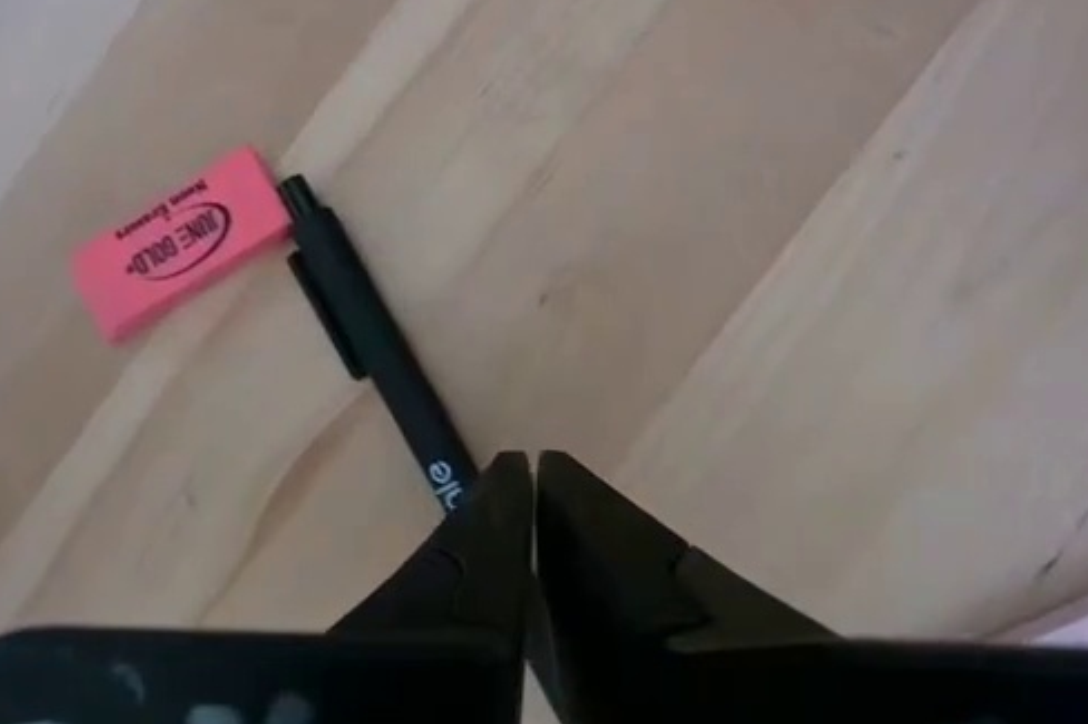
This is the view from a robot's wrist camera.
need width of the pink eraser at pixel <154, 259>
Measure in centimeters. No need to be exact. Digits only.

2

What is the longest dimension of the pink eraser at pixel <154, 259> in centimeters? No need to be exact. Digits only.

5

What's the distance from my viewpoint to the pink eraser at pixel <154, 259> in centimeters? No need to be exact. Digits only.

15

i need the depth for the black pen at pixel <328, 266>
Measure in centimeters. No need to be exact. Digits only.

15

